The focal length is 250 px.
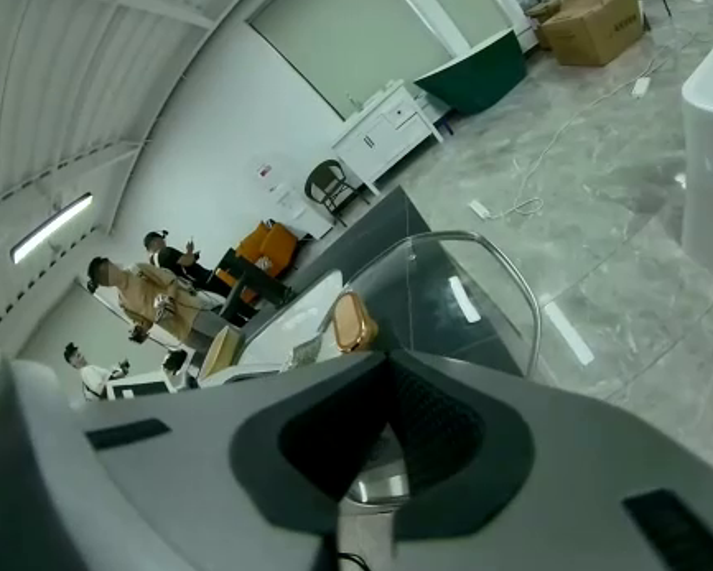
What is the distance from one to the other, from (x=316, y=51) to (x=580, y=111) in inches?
110.10

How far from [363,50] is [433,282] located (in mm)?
3211

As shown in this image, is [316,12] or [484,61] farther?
[316,12]

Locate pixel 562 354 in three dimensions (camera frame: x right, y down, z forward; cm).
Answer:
(69.0, 27.5, 69.5)

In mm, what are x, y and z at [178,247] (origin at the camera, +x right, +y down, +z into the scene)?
(-2977, -502, 3733)

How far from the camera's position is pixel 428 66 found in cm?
213.4

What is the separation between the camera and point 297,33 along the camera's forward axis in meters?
1.934

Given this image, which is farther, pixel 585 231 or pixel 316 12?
pixel 316 12

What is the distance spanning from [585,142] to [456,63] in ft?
4.933

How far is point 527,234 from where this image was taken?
3.312 feet

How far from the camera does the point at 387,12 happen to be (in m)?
1.736

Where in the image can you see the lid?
[483, 283]

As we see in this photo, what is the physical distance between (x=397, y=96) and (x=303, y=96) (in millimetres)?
1221

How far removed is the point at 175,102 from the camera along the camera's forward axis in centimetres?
233.3

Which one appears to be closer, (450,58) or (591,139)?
(591,139)

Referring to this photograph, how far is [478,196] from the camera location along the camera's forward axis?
55.45 inches

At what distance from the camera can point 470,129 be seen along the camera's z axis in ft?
6.426

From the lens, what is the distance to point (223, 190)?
314.4 cm
